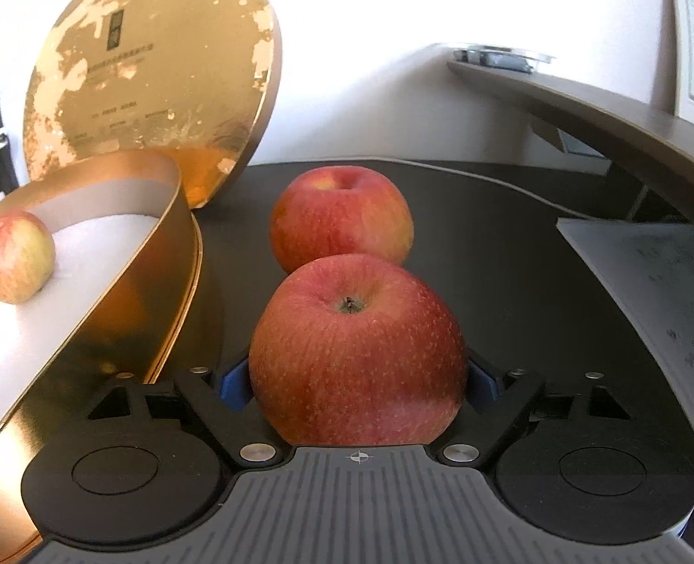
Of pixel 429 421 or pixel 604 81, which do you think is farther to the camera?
pixel 604 81

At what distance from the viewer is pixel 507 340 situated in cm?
18.0

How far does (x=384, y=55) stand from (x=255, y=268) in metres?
0.279

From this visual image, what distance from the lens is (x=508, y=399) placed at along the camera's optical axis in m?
0.073

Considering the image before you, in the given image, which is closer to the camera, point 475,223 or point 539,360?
point 539,360

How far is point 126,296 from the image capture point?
0.101 metres

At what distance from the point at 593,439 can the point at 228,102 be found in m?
0.320

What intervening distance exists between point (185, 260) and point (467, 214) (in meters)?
0.239

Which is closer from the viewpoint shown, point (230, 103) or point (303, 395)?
point (303, 395)

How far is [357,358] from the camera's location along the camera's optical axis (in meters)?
0.087

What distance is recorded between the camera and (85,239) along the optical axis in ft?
0.837

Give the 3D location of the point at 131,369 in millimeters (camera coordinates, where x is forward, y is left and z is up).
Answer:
(102, 77, -31)

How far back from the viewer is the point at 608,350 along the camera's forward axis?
164 mm

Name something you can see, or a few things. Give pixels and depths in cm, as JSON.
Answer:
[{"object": "raised wooden shelf", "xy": [610, 116], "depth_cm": 9.5}]

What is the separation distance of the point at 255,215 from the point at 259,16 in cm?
18.7

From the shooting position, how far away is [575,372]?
0.156 metres

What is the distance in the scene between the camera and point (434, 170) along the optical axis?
1.227 feet

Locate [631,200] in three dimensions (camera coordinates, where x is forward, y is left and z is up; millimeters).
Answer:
(257, -292, 84)
